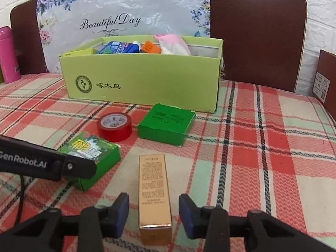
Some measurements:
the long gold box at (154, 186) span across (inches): 0.8
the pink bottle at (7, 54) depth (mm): 521
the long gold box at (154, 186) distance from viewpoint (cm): 15.0
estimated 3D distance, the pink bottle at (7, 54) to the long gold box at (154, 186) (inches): 26.9
